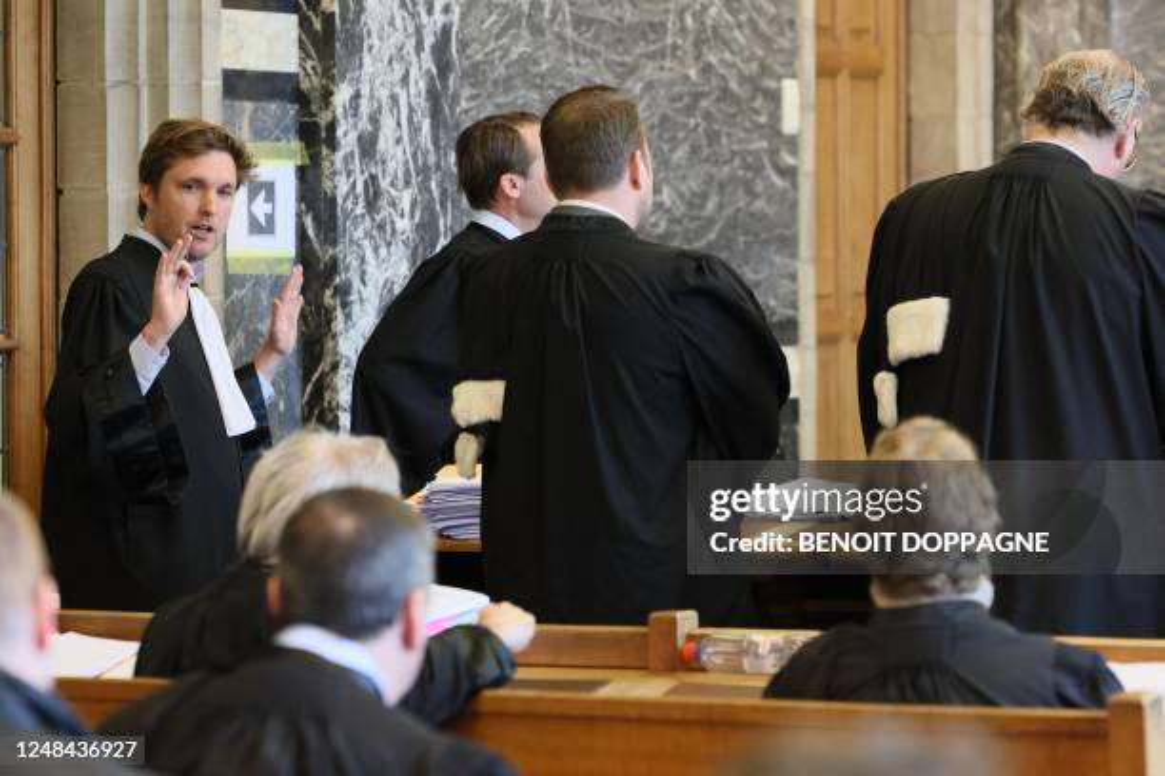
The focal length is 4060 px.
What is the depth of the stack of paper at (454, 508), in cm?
1064.9
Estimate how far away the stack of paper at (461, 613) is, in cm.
728.4
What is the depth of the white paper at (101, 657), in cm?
744.1
